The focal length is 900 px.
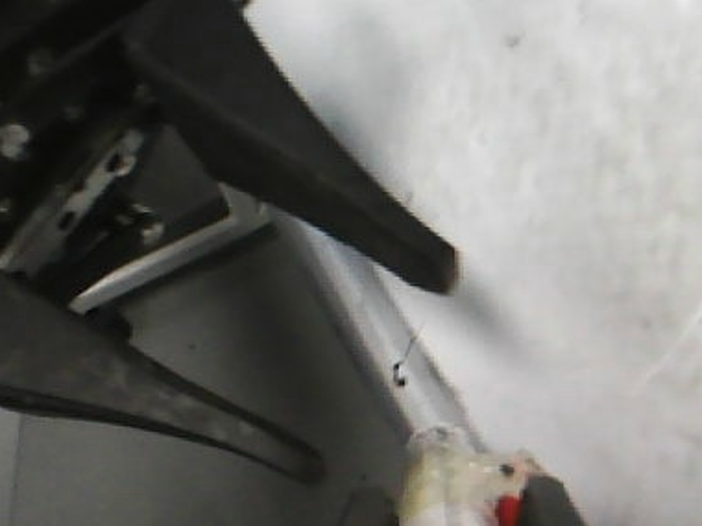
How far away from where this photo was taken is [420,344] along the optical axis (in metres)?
0.281

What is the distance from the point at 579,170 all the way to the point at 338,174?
84 millimetres

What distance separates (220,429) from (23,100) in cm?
7.4

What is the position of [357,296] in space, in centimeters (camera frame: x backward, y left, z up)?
(-30.1, -0.2, -1.1)

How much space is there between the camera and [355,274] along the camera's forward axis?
0.997 feet

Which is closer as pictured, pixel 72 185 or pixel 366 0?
pixel 72 185

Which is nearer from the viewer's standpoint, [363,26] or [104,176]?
[104,176]

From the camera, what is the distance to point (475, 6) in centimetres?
26.4

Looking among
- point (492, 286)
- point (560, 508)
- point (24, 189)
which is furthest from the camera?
point (492, 286)

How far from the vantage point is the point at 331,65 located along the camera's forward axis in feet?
1.036

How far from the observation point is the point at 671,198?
21.4 centimetres

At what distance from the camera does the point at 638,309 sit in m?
0.221

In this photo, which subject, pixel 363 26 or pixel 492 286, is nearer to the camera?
pixel 492 286

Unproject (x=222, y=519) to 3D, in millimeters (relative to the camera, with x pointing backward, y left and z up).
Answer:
(-1131, 158, -318)

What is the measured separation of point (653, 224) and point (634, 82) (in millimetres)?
36

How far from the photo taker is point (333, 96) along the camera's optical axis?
315 mm

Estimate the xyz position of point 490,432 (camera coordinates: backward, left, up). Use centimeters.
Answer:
(-25.8, -4.0, -4.9)

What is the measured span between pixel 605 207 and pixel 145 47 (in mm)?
119

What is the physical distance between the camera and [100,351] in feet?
0.573

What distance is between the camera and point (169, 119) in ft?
0.655

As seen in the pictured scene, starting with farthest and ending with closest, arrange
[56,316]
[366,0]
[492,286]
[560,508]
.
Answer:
[366,0], [492,286], [56,316], [560,508]

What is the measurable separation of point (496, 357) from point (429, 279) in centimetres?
6.4

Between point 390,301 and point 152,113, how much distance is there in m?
0.106
